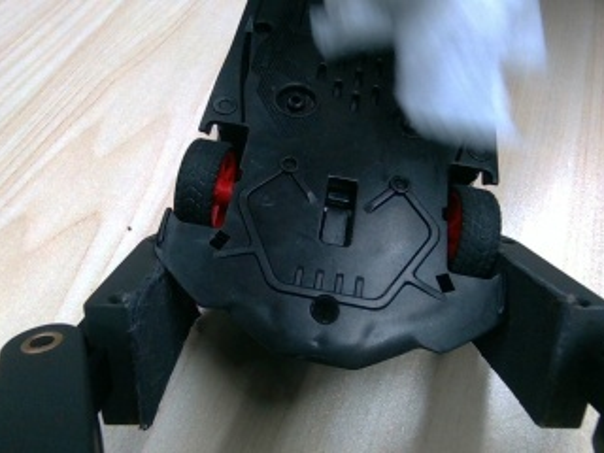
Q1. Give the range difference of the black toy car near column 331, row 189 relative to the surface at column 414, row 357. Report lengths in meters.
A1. around -0.021 meters

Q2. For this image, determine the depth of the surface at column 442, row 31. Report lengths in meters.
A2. around 0.071 meters

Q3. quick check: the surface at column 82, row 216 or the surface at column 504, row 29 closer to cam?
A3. the surface at column 504, row 29

